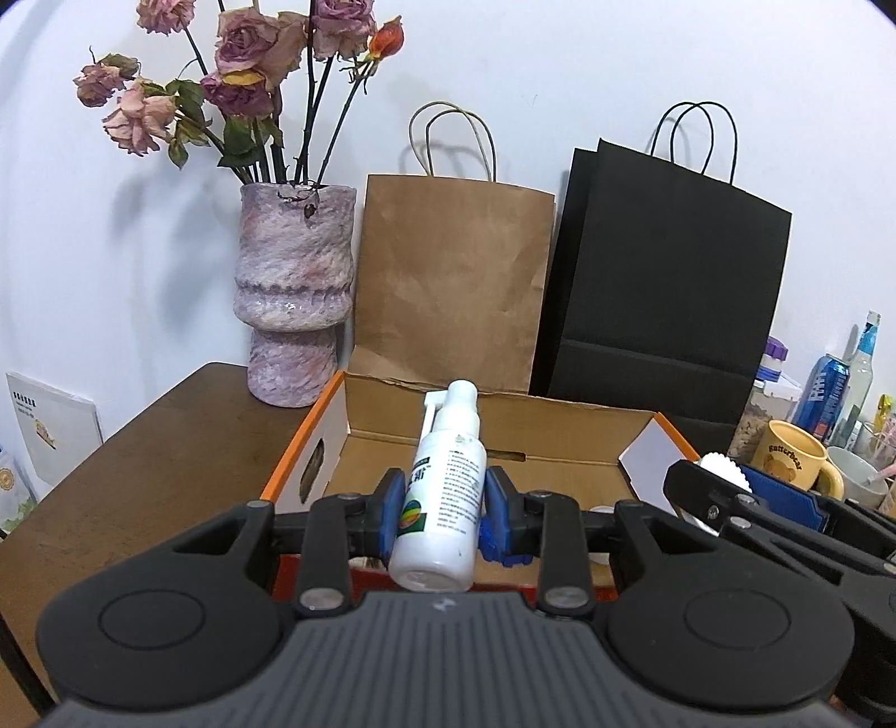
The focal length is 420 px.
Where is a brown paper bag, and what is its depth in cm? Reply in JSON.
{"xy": [452, 261], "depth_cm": 42.6}
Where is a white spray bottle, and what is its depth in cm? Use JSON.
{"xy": [434, 554], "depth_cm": 11.5}
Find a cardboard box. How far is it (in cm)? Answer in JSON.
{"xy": [602, 456], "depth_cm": 42.3}
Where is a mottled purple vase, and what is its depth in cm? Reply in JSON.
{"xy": [294, 266], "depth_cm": 37.5}
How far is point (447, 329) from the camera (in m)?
0.44
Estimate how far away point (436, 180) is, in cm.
40.9
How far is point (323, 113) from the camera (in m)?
0.42
